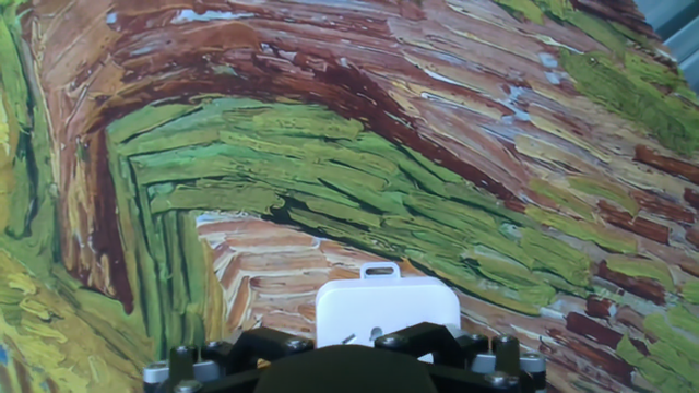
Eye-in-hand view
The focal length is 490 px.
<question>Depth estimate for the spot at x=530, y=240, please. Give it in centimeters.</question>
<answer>27.8 centimeters</answer>
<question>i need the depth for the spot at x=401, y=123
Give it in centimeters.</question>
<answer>27.1 centimeters</answer>
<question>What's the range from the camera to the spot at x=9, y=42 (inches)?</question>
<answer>9.9 inches</answer>
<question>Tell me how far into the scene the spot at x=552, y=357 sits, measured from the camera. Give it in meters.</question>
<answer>0.279 meters</answer>
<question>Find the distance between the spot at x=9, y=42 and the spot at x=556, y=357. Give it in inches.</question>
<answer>13.3 inches</answer>
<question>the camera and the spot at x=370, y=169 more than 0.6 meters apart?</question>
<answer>No</answer>
